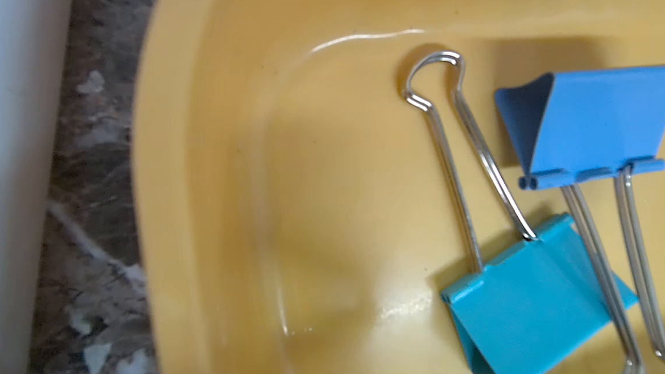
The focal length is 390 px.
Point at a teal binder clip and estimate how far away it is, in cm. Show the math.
Position in the image: (529, 307)
Edge pixels: (428, 56), (551, 367)
Size in pixels = √((551 − 428)² + (367 − 56)²) = 334 px
Actual size ≈ 9.5 cm
Distance from the camera = focal length × actual size ÷ size in pixels = 390 × 9.5 ÷ 334 = 11.1 cm
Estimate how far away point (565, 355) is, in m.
0.116
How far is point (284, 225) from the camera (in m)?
0.111
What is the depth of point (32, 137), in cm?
8.2
